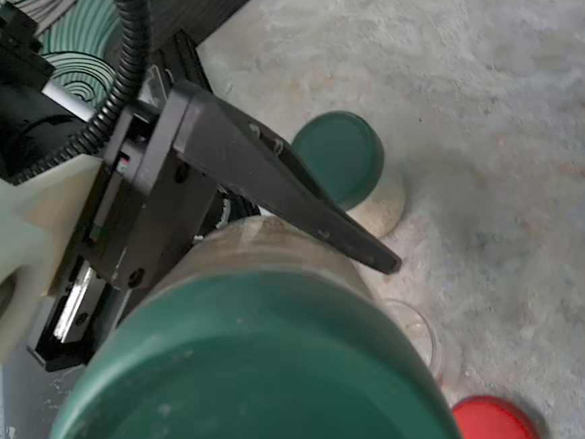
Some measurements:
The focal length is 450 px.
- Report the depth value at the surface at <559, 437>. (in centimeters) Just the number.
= 35.9
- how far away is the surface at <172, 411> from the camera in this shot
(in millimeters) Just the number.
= 74
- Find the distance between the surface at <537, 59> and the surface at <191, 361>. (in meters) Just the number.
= 0.482
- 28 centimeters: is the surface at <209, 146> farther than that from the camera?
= No
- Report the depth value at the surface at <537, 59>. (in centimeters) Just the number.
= 45.6
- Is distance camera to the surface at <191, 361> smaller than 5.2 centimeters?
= No
